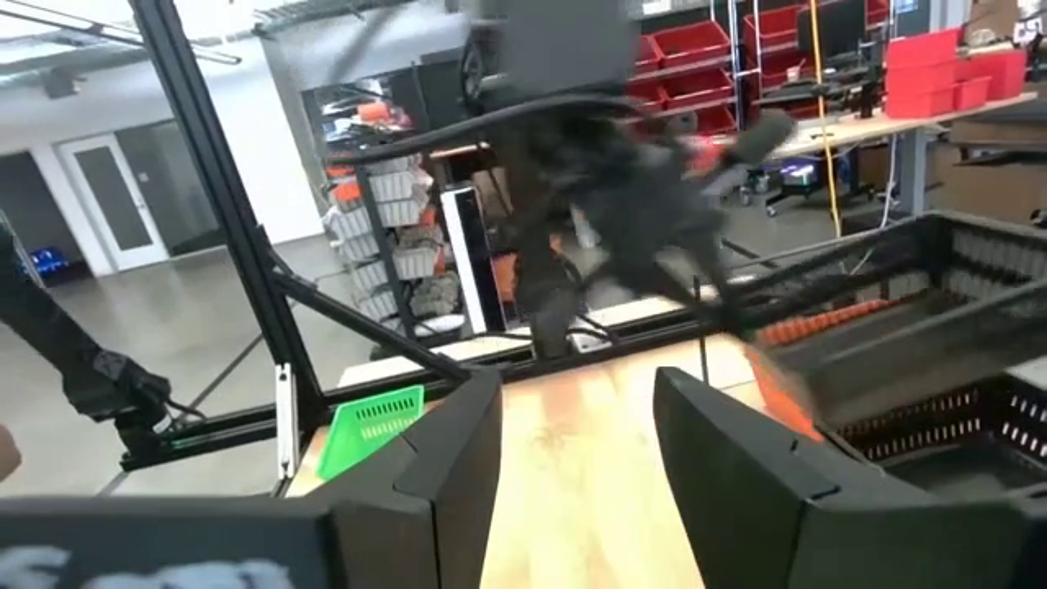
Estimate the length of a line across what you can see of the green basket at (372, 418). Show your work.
Actual size ≈ 14.0 cm
Edge pixels: (321, 453), (420, 386)
Apparent size = √((420 − 321)² + (453 − 386)²) = 120 px
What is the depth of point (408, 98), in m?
4.28
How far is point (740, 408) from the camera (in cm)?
8.4
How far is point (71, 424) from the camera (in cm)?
310.4
